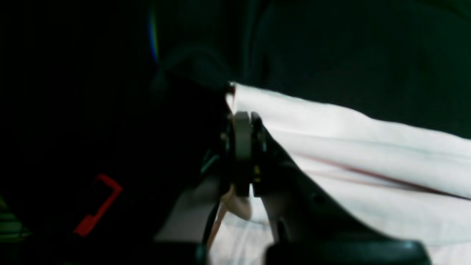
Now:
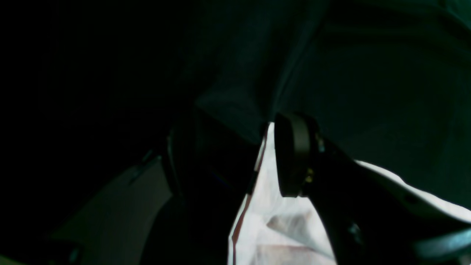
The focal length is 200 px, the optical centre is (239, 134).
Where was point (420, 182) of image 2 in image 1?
[389, 108]
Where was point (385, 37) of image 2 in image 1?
out of view
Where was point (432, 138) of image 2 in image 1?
[395, 67]
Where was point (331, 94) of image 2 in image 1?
[294, 45]
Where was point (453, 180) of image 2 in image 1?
[422, 102]
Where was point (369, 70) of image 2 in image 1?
[326, 18]
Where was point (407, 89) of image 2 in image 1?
[365, 29]
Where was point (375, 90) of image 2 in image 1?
[335, 34]
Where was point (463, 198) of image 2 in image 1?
[435, 116]
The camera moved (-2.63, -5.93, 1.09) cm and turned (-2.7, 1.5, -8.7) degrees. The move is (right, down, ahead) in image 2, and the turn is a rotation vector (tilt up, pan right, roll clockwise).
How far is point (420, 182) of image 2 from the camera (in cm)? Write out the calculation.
Same point in image 1: (389, 108)
Lens distortion: small
Corrected for the turn = (389, 108) rotated by (2.7, -1.5, 8.7) degrees = (384, 121)
Shift in y = 121 - 182 = -61 px
Pixels from centre = 121 - 134 = -13 px
Depth = (focal length * move down - pixels from centre * move ahead) / shift = (200 * (-5.93) - (-13) * 1.09) / (-61) = (-1186 - (-14.17)) / (-61) = -1171.83 / (-61) = 19.2 cm
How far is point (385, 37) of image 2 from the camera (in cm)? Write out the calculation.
Same point in image 1: out of view, so can't triangulate
Depth by eye: about 22.2 cm
